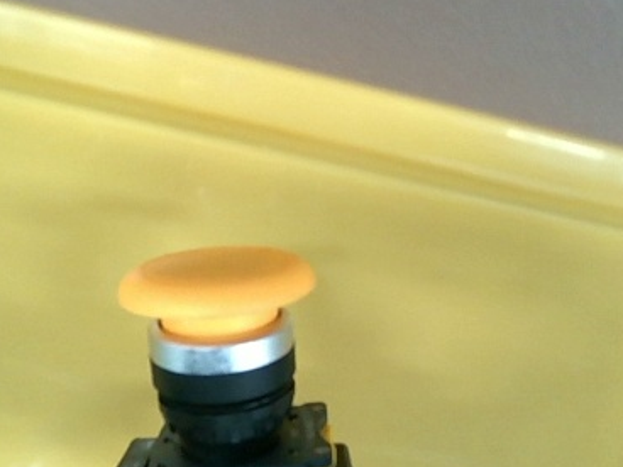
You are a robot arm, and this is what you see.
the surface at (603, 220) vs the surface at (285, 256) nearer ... the surface at (285, 256)
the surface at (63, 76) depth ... 0.152 metres
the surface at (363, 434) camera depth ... 0.214 metres
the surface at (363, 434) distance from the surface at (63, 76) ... 0.141 metres
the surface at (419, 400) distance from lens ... 0.212 metres
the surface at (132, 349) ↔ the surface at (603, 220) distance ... 0.147 metres
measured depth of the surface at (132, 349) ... 0.199 metres
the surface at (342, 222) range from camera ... 0.193 metres
